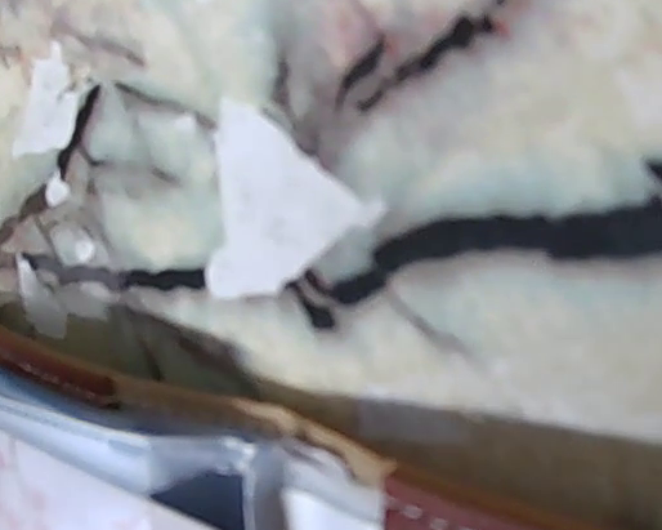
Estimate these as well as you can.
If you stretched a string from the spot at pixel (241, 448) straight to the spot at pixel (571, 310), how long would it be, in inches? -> From the spot at pixel (241, 448) to the spot at pixel (571, 310) it is 1.4 inches.
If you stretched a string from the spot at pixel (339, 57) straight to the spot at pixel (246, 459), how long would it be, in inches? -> From the spot at pixel (339, 57) to the spot at pixel (246, 459) it is 1.5 inches.
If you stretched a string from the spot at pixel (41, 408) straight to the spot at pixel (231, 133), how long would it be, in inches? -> From the spot at pixel (41, 408) to the spot at pixel (231, 133) it is 1.7 inches.
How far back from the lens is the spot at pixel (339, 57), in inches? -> The photo places the spot at pixel (339, 57) at a depth of 3.0 inches.
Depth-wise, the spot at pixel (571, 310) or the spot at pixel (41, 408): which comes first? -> Depth-wise, of the spot at pixel (571, 310) and the spot at pixel (41, 408), the nearer is the spot at pixel (571, 310).
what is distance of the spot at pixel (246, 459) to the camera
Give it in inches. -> The camera sees the spot at pixel (246, 459) at a depth of 3.3 inches.
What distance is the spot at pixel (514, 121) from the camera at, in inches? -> Seen from the camera, the spot at pixel (514, 121) lies at a depth of 2.6 inches.
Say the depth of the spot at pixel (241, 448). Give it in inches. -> From the viewpoint of this photo, the spot at pixel (241, 448) is 3.3 inches away.
